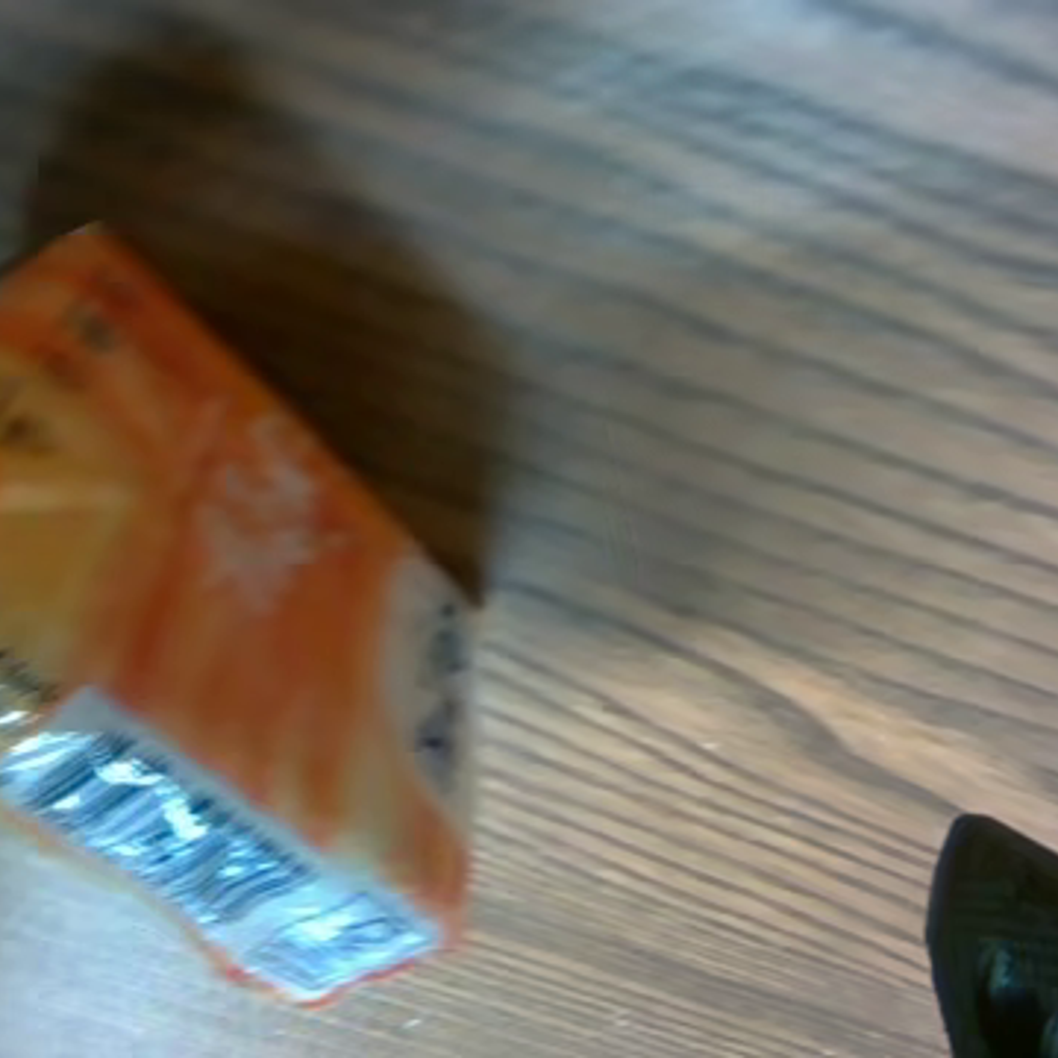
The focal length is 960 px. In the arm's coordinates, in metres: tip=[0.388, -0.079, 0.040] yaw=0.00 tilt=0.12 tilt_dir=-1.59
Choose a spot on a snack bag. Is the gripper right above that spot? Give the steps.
Snack bag: pixel (72, 571)
Where the gripper would land: (409, 869)
Offset right in the picture ≈ -0.028 m
Offset up in the picture ≈ 0.034 m
Picture right, in the arm's axes = (cos(yaw), sin(yaw)) = (cos(0.00), sin(0.00)) = (1.000, 0.000)
Picture up, in the arm's axes = (-sin(yaw), cos(yaw)) = (0.000, 1.000)
Move = offset right * picture right + offset up * picture up = -0.028 * (1.000, 0.000) + 0.034 * (0.000, 1.000) = (-0.028, 0.034) m
Target = tip + move = (0.388, -0.079) + (-0.028, 0.034) = (0.360, -0.045) m
Length of the move = sqrt((-0.028)^2 + 0.034^2) = 0.044 m
Lined up (within 0.02 m)? 0.044 >= 0.02, so no
